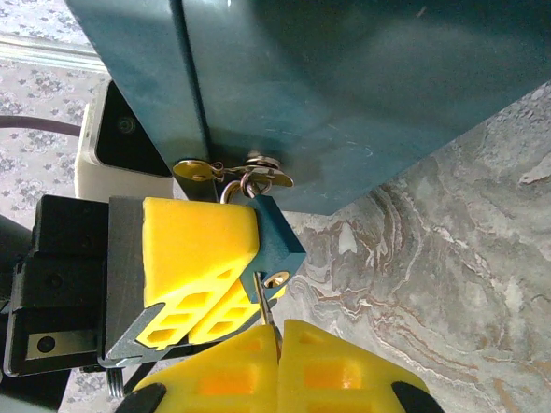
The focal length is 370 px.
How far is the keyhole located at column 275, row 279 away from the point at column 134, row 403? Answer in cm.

4.8cm

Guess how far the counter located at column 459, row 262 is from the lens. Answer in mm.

125mm

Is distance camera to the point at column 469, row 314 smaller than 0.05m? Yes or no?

No

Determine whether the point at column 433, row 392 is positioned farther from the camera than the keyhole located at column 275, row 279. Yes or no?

Yes

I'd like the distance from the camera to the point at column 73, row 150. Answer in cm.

71.6cm

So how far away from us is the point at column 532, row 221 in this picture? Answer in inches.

3.9in

